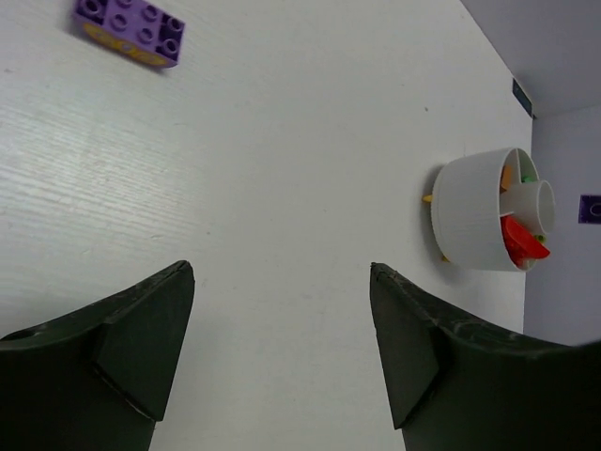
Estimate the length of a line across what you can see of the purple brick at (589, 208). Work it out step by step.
Actual span ≈ 5.3 cm
Edge pixels: (589, 195), (589, 223)
Span in pixels = 223 − 195 = 28 px
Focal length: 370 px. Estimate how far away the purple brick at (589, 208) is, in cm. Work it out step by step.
Distance = focal length × actual span ÷ span in pixels = 370 × 5.3 ÷ 28 = 70.0 cm
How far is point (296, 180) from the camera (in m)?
0.332
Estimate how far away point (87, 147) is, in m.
0.225
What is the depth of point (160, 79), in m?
0.256
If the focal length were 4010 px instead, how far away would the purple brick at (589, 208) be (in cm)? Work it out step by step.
Distance = focal length × actual span ÷ span in pixels = 4010 × 5.3 ÷ 28 = 759.0 cm
